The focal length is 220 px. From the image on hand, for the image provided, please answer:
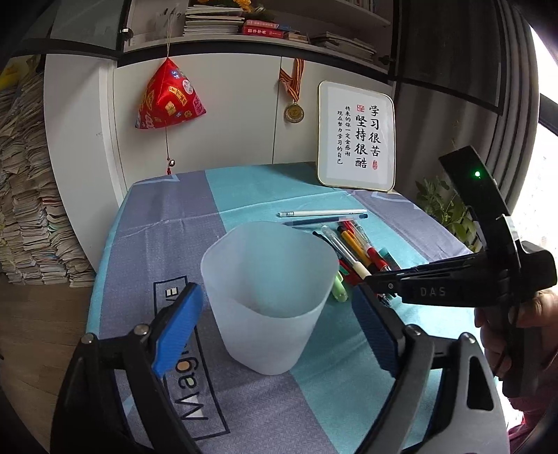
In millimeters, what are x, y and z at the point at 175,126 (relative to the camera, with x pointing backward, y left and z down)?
(-531, 313, -304)

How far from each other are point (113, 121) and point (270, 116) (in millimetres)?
508

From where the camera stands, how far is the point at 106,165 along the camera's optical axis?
1.481ft

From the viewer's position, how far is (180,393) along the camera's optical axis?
11.3cm

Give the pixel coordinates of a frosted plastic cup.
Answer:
(270, 297)

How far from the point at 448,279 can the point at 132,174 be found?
2.513 feet

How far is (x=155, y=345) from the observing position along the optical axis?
6.2 cm

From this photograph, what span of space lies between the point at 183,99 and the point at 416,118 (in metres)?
0.896

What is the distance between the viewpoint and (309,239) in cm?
13.8

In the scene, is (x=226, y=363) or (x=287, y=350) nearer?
(x=287, y=350)

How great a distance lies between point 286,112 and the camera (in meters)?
0.635

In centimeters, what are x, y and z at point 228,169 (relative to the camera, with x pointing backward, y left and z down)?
(-46.5, 11.7, -13.3)

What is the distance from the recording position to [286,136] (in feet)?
2.271

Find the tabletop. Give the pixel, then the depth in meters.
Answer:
(167, 210), 0.312 meters

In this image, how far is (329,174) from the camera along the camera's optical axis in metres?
0.425

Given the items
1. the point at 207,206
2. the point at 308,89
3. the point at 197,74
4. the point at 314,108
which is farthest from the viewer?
the point at 314,108

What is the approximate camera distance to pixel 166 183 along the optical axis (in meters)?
0.388

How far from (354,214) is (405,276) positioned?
206 millimetres

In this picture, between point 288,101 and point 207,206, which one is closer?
point 207,206
